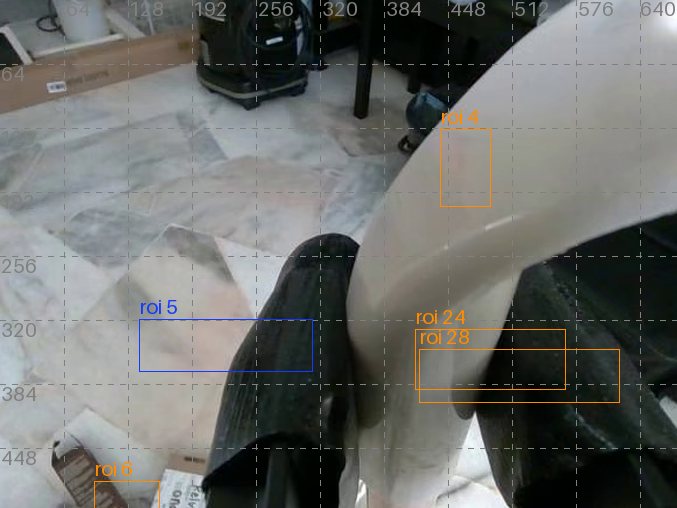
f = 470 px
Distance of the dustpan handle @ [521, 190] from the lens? 7.8 cm.
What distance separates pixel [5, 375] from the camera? 84.7 cm.
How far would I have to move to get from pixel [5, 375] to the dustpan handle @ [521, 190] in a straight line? 101.2 cm.
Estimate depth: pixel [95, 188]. 119.5 cm.
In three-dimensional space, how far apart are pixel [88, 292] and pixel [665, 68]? 107.0 cm.
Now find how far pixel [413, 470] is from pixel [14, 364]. 98.7 cm.
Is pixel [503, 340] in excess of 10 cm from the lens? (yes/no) No.
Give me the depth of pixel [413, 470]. 9.1 cm.
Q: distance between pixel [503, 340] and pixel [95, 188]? 130.4 cm.
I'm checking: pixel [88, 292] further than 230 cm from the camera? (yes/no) No.
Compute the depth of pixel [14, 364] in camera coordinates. 86.1 cm.
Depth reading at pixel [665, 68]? 6.7 cm.
